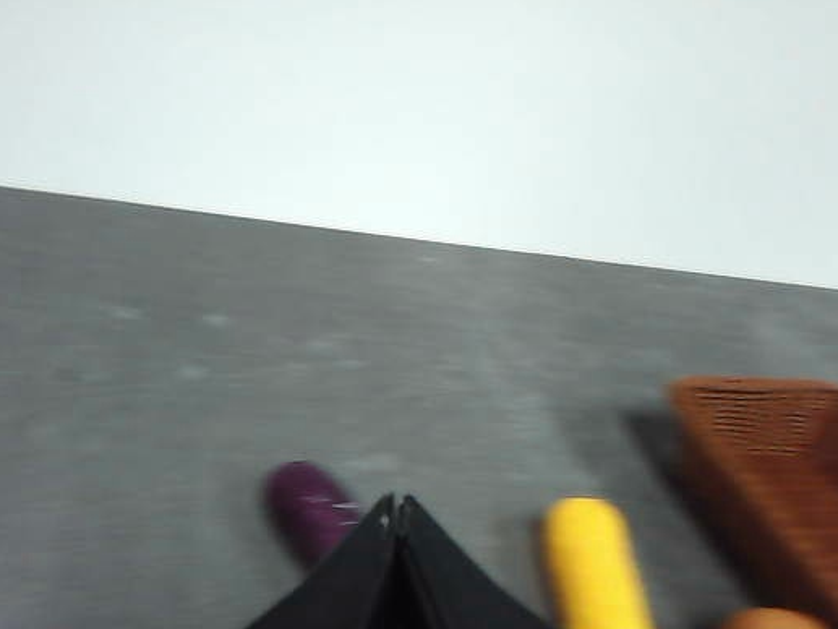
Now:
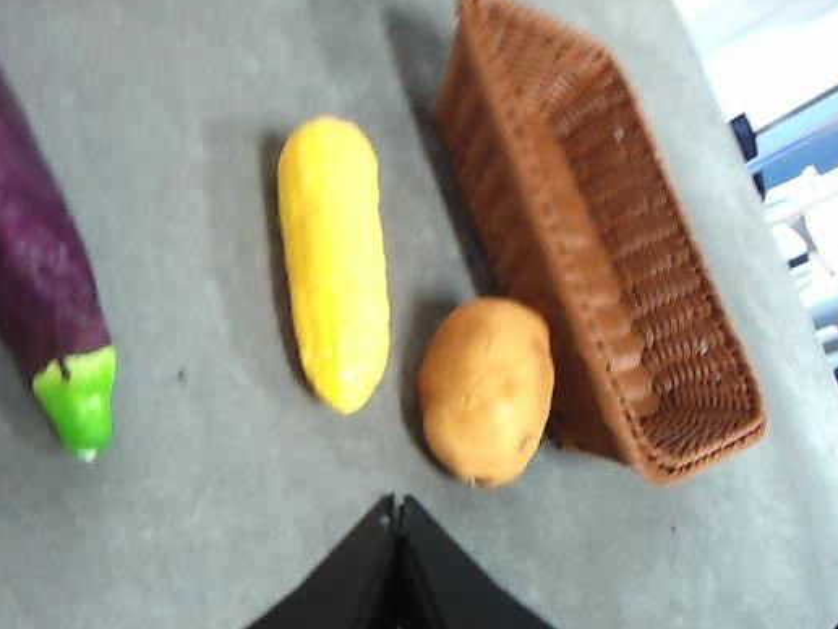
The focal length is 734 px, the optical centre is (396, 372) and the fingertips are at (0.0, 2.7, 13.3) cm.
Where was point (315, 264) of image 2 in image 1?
[570, 602]
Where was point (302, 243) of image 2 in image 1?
[562, 588]
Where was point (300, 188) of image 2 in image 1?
[554, 550]
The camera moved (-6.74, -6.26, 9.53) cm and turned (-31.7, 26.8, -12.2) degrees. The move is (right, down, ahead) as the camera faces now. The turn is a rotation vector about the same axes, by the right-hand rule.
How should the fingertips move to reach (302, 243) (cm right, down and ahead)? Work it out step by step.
Match in image 1: (562, 588)
Lens distortion: small
With the camera's turn undone = (562, 588) rotated by (31.7, -26.8, 12.2) degrees = (201, 158)
Parallax in x = 201 - 302 = -101 px
Pixels from centre = 201 - 396 = -195 px
Depth = (focal length · move right - pixels from centre · move ahead) / parallax = (734 · (-6.74) - (-195) · 9.53) / (-101) = (-4947.16 - (-1858.35)) / (-101) = -3088.81 / (-101) = 30.6 cm
Right of the camera = (x - centre x) · depth / focal length = (302 - 396) · 30.6 / 734 = -3.9 cm
Down from the camera = (y - centre y) · depth / focal length = (243 - 372) · 30.6 / 734 = -5.4 cm
Offset = (right, down, depth) - fingertips = (-3.9, -5.4, 30.6) - (0.0, 2.7, 13.3) = (-3.9, -8.1, 17.3) cm
Between the fingers? no
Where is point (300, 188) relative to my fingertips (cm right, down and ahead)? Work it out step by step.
Match in image 1: (554, 550)
Lens distortion: small
With the camera's turn undone = (554, 550) rotated by (31.7, -26.8, 12.2) degrees = (200, 119)
Parallax in x = 200 - 300 = -100 px
Pixels from centre = 200 - 396 = -196 px
Depth = (focal length · move right - pixels from centre · move ahead) / parallax = (734 · (-6.74) - (-196) · 9.53) / (-100) = (-4947.16 - (-1867.88)) / (-100) = -3079.28 / (-100) = 30.8 cm
Right of the camera = (x - centre x) · depth / focal length = (300 - 396) · 30.8 / 734 = -4.0 cm
Down from the camera = (y - centre y) · depth / focal length = (188 - 372) · 30.8 / 734 = -7.7 cm
Offset = (right, down, depth) - fingertips = (-4.0, -7.7, 30.8) - (0.0, 2.7, 13.3) = (-4.0, -10.4, 17.5) cm
Between the fingers? no
